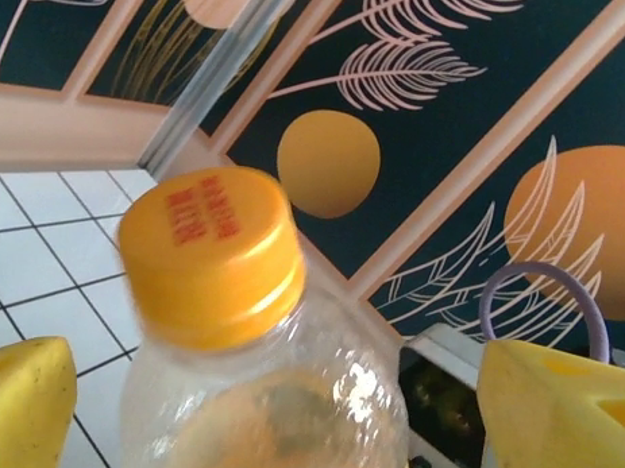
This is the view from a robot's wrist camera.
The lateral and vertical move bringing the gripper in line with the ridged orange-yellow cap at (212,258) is 0.010 m left and 0.025 m up.
